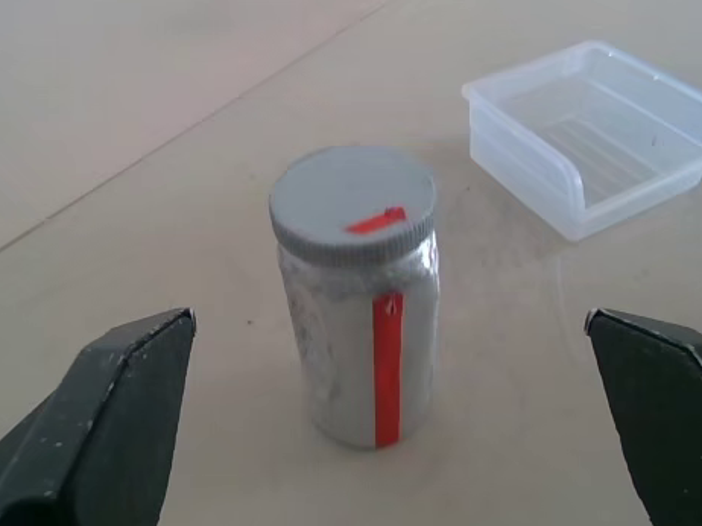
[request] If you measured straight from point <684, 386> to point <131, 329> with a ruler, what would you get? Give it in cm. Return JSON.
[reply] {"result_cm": 7.6}
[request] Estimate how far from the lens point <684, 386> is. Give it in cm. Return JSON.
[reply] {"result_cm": 7.7}
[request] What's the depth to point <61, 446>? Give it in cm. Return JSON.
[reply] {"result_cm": 6.0}
